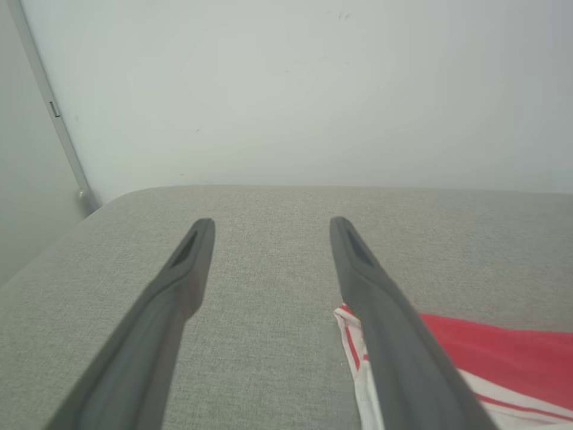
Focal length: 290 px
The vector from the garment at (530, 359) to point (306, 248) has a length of 206 millimeters.
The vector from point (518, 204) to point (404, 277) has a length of 253 millimeters.
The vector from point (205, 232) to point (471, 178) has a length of 700 millimeters.
